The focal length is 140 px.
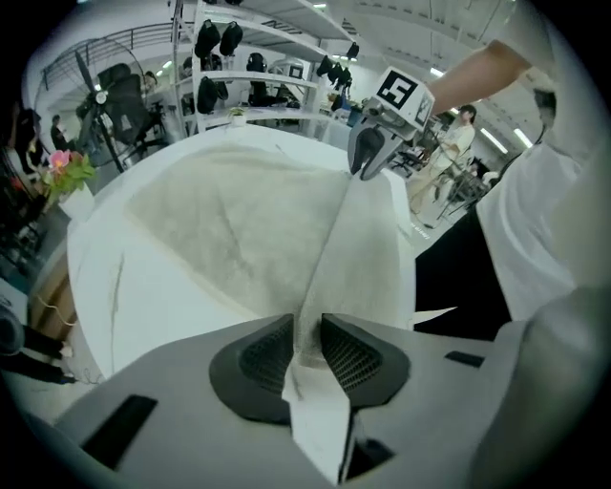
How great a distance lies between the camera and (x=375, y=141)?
232 mm

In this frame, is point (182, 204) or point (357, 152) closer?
point (182, 204)

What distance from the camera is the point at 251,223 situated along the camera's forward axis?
7.27 inches

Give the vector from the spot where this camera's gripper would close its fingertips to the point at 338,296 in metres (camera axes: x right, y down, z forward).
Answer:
(0.024, 0.000, 0.029)

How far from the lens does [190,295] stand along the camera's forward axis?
4.65 inches

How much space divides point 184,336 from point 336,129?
5.993ft

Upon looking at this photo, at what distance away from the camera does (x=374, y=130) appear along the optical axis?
0.680ft

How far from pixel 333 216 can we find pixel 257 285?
0.484 ft

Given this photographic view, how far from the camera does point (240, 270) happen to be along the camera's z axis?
0.144 meters

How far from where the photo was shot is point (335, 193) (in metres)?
0.257

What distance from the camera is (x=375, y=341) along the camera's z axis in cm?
6.4

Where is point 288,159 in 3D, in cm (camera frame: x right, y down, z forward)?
(-4.2, -20.4, 31.7)

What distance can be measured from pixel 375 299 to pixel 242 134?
0.572 m

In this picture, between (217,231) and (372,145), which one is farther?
(372,145)

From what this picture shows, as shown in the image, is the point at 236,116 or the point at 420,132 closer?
the point at 420,132

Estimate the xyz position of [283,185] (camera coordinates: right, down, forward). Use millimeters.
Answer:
(-42, -104, 246)

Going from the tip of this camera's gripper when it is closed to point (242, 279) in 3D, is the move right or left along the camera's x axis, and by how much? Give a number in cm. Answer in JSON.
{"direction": "left", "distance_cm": 7.4}

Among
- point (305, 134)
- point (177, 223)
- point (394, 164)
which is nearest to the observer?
point (177, 223)

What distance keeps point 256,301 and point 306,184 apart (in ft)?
0.710

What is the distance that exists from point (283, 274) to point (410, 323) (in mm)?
163

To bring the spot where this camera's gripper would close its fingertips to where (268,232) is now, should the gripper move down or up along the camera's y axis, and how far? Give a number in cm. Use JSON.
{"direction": "up", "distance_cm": 6.8}

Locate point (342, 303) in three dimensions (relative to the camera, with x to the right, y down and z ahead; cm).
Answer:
(3.6, 6.0, 13.6)

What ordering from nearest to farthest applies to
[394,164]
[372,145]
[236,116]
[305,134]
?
[372,145] < [236,116] < [305,134] < [394,164]

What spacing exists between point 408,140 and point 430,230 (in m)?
2.077

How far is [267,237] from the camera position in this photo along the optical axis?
175 millimetres

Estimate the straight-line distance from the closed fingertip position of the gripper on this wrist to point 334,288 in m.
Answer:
0.039

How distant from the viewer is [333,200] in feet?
0.799
